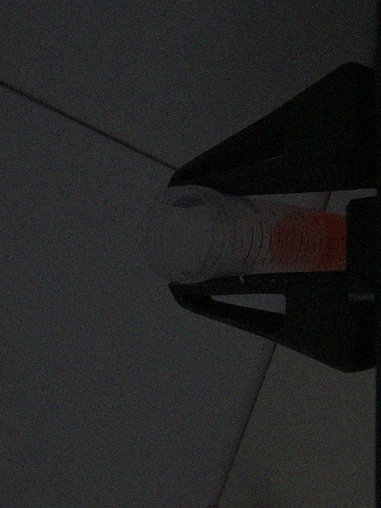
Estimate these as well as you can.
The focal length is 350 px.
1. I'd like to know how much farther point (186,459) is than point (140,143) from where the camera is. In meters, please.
0.113m
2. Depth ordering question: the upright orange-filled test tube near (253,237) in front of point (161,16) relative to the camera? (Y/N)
Y
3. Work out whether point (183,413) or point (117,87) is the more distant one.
point (183,413)
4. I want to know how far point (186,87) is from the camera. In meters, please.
0.309m
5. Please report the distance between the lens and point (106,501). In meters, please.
0.352m
